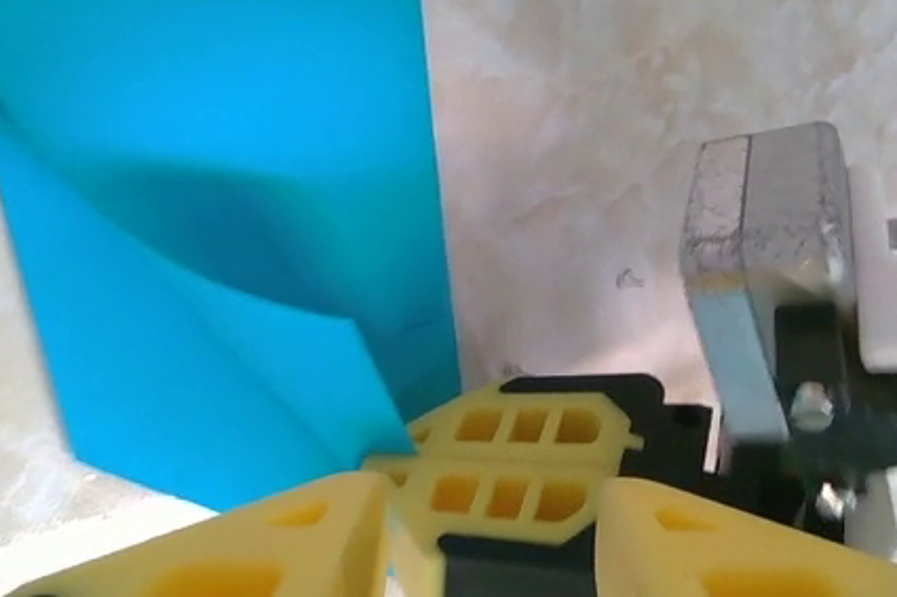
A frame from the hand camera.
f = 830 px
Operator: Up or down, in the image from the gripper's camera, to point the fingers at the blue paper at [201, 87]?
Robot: up
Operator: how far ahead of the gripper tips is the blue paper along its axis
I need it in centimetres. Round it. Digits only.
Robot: 9
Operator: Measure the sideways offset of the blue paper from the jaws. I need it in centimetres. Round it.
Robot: left 6
